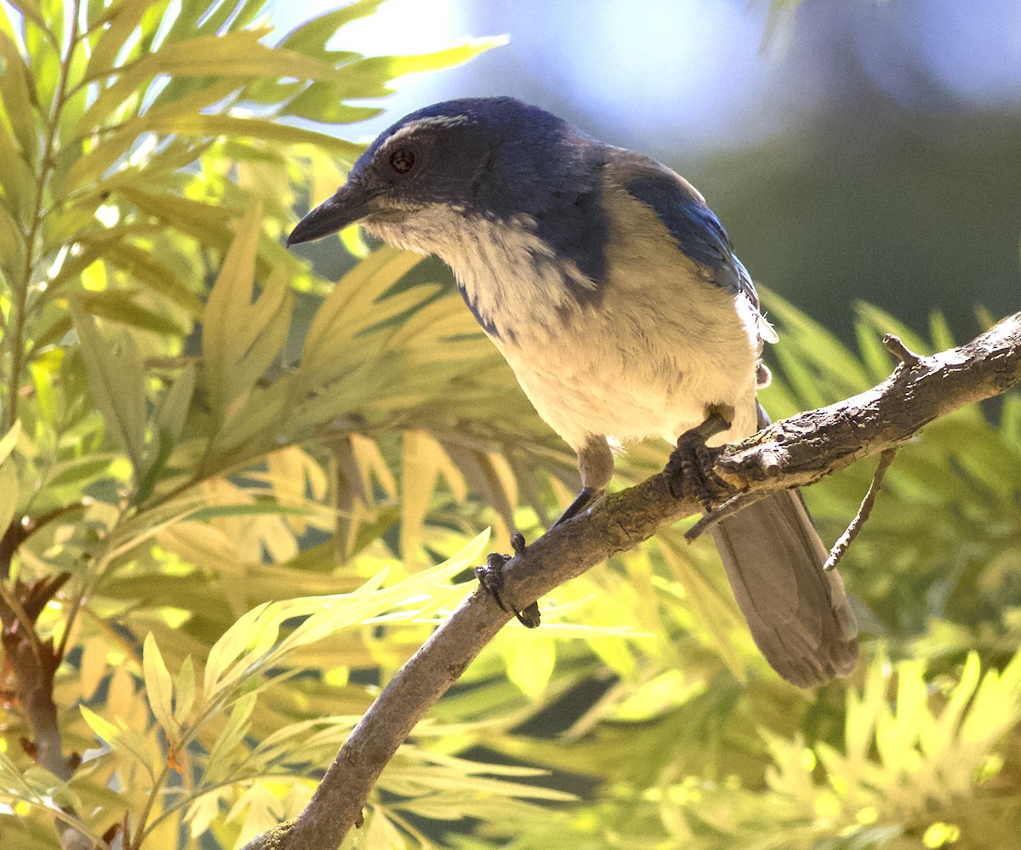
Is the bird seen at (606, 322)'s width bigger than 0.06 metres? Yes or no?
Yes
